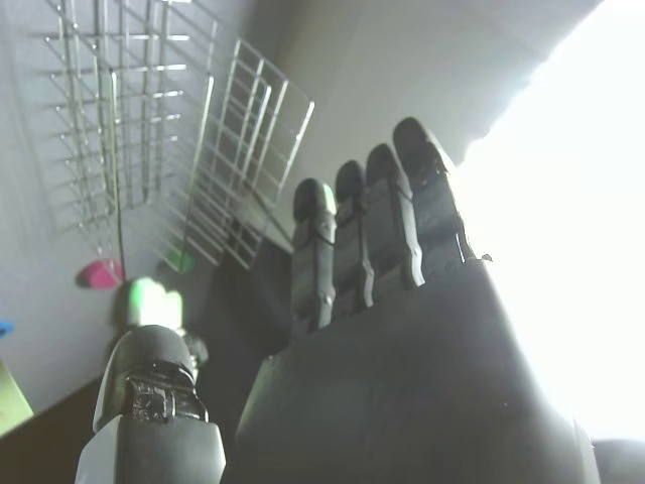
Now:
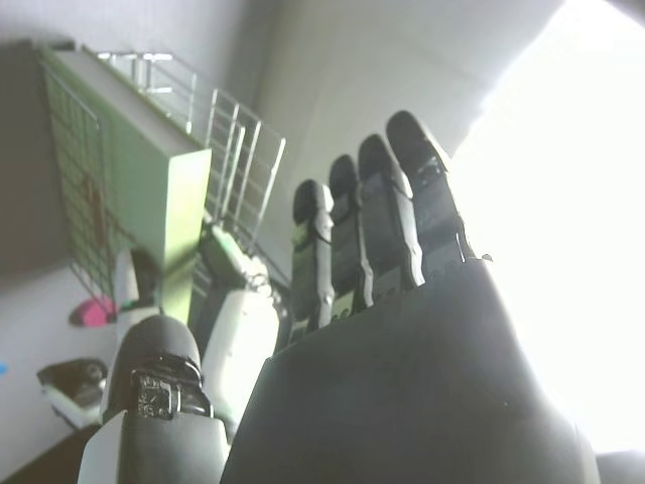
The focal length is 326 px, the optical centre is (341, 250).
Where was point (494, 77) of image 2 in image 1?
[548, 46]
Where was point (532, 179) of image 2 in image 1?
[574, 165]
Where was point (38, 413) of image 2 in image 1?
[45, 369]
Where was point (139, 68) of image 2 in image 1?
[154, 10]
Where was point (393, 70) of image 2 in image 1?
[435, 30]
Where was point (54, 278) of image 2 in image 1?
[61, 239]
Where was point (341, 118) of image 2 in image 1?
[370, 81]
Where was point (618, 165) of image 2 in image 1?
out of view
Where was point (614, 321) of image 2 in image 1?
[633, 317]
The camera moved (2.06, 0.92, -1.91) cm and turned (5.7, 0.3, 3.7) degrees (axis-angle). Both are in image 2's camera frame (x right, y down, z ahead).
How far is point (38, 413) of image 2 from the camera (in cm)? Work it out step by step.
In image 1: (45, 369)
Lens distortion: too large to triangulate
Depth by eye ~ 47.2 cm
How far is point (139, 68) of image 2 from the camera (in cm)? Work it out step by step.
In image 1: (154, 10)
Lens distortion: small
With the camera's turn undone = (154, 10) rotated by (-5.7, -0.3, -3.7) degrees = (150, 68)
Parallax in x = 150 - 139 = 11 px
Pixels from centre = 150 - 341 = -191 px
Depth = (focal length * move right - pixels from centre * move ahead) / parallax = (326 * 2.06 - (-191) * (-1.91)) / 11 = (671.56 - 364.81) / 11 = 306.75 / 11 = 27.9 cm
